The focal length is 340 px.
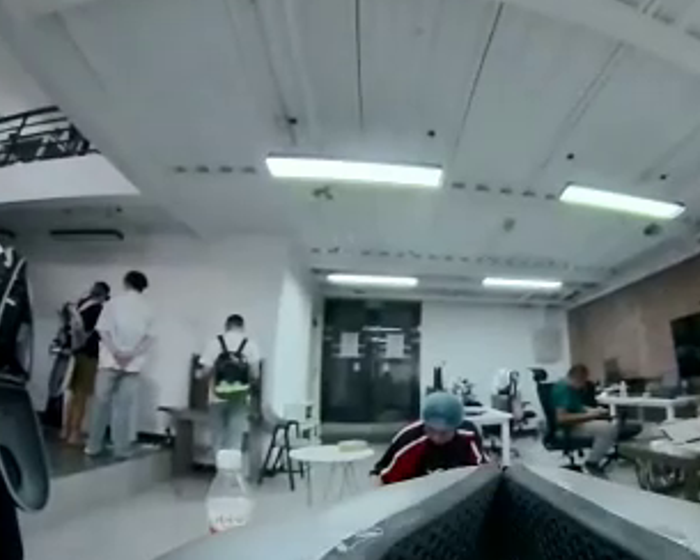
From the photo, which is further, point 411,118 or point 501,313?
point 501,313

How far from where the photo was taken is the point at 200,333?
4191 mm

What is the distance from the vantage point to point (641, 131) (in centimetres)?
186.4

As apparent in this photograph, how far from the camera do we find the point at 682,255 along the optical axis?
2908mm

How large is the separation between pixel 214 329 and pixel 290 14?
3.410 m

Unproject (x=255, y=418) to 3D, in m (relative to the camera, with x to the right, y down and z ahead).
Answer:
(-1.032, 1.401, 3.670)

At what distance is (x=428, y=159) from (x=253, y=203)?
2.035m

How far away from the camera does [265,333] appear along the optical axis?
13.757 feet

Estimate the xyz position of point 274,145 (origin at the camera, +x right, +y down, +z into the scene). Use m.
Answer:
(-0.664, -1.092, 2.966)

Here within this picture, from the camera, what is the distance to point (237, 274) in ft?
14.422

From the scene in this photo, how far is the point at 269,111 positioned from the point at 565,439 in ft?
12.533

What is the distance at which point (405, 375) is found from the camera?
5.173 m

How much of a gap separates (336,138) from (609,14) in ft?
6.761

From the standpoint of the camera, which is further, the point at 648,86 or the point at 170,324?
the point at 170,324

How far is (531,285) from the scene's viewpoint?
4.506m

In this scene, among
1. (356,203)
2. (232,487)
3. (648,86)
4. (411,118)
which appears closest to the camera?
(232,487)

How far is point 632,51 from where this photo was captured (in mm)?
1350

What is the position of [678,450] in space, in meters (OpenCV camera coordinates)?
(1.556, 0.900, 1.089)

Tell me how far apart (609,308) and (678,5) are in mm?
4613

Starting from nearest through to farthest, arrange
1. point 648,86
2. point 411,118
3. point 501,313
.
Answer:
point 648,86, point 411,118, point 501,313

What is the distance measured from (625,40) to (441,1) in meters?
0.958

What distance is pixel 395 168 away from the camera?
7.619ft

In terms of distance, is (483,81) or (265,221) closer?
(483,81)
